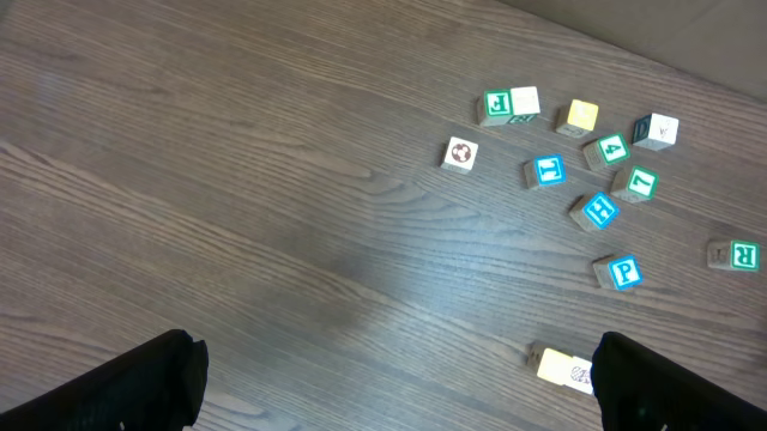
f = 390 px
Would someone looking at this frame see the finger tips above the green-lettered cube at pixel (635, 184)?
No
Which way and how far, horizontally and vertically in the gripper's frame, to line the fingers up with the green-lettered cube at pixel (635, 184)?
Right 275 millimeters / down 82 millimeters
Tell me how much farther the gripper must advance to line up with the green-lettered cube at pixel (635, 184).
326 millimeters
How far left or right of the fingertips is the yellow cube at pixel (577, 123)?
Right 213 millimeters
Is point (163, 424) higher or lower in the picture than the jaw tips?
Lower
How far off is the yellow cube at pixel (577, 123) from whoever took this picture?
429 millimeters
